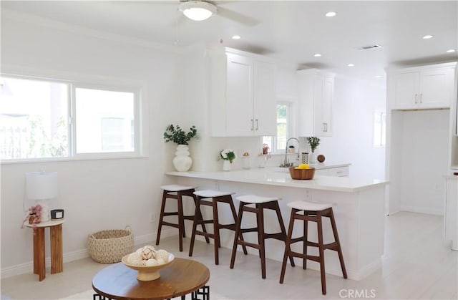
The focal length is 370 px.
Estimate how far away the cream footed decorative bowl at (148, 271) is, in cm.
228.9
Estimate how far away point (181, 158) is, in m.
4.910
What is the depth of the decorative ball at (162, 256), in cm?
235.4
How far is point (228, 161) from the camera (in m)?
5.043
